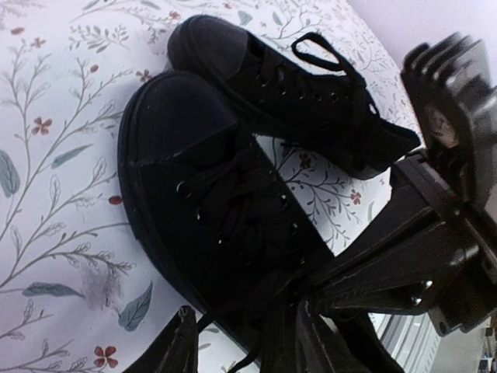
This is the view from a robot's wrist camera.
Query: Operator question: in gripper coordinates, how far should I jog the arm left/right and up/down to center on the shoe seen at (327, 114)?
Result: It's 6.3 cm right and 5.1 cm up.
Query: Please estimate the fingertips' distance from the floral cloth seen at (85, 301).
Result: Estimated at 9.0 cm.
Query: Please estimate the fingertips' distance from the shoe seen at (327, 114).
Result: Estimated at 16.2 cm.
